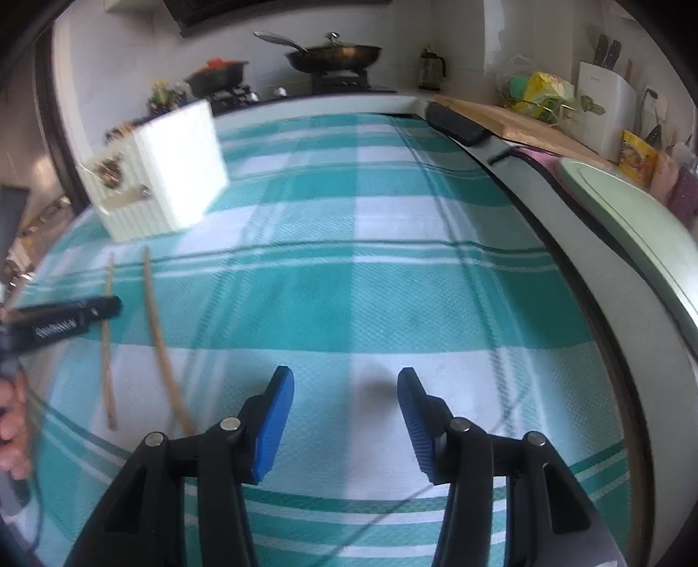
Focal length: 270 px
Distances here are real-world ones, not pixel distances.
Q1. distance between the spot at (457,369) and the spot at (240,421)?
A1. My estimate is 4.3 in.

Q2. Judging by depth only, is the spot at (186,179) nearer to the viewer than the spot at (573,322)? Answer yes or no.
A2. No.

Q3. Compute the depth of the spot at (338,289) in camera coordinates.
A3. That's 6.8 in.

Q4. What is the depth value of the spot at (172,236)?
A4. Somewhere near 9.6 in.

